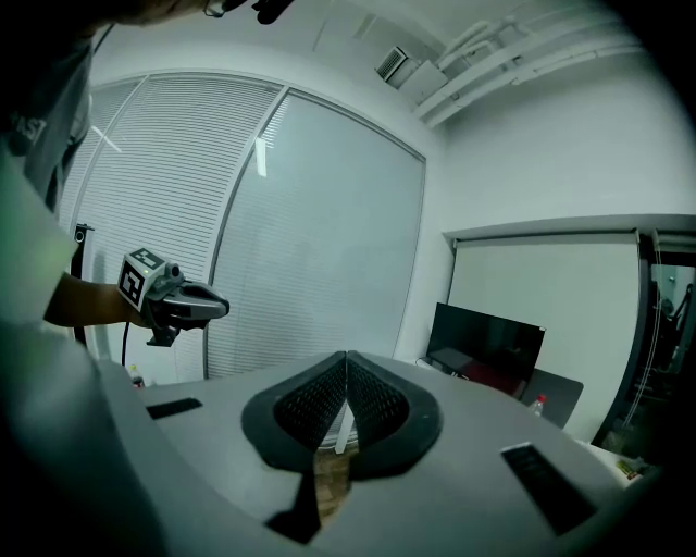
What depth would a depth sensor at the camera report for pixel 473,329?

71.6 centimeters

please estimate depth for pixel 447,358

82.4 centimeters

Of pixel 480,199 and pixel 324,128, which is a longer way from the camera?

pixel 480,199

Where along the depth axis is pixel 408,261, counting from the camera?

109.4 centimeters

